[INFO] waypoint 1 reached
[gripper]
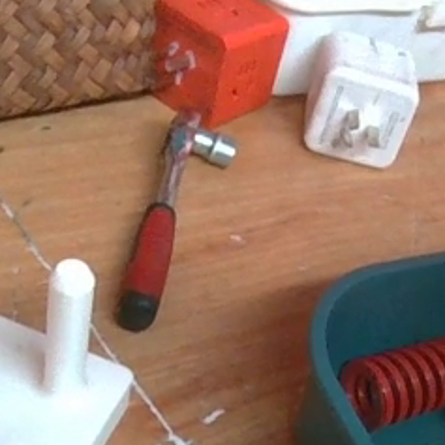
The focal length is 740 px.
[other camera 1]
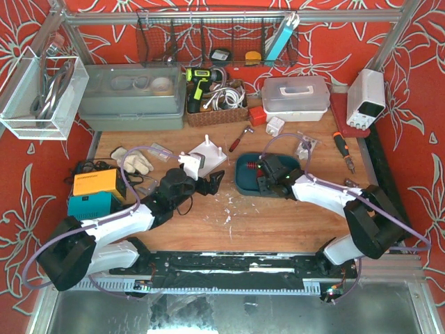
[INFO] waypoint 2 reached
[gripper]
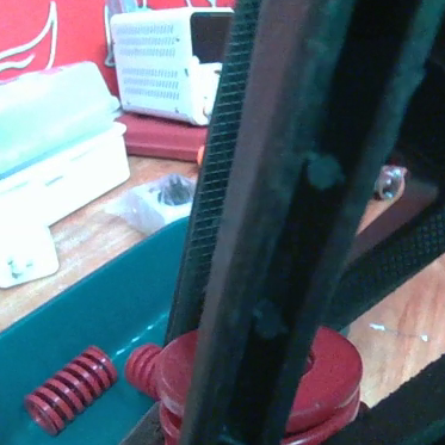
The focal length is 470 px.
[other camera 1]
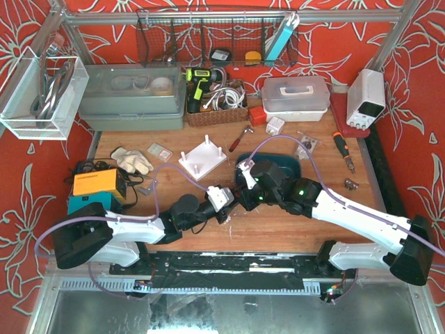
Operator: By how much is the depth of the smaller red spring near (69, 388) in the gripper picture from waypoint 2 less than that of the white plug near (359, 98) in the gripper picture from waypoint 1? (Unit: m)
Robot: 0.130 m
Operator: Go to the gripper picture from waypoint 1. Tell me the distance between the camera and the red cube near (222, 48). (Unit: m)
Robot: about 0.393 m
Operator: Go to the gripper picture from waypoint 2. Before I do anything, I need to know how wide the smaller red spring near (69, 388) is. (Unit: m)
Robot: about 0.029 m
